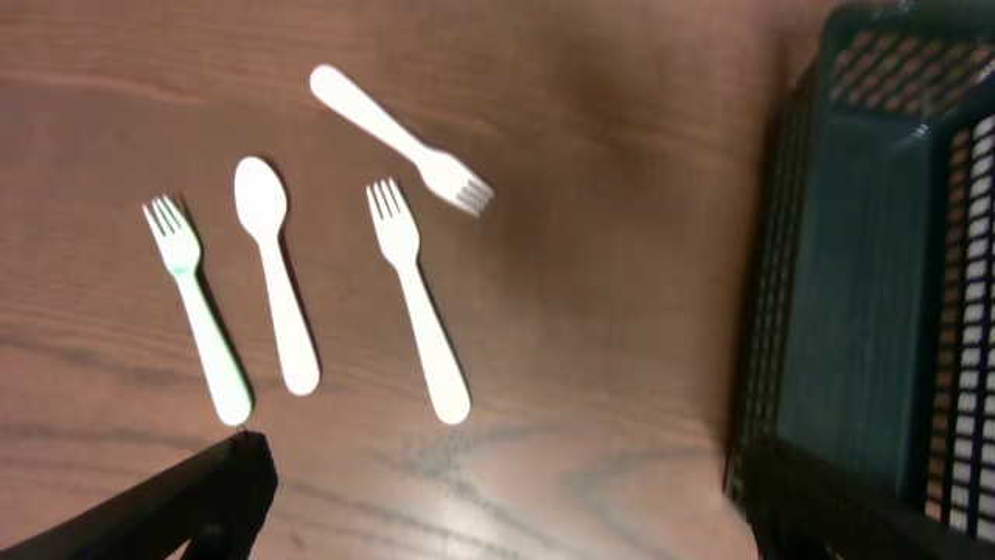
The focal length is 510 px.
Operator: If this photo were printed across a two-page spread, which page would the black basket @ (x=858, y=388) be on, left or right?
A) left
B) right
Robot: B) right
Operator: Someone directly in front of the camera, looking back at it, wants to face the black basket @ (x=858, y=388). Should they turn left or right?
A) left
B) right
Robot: A) left
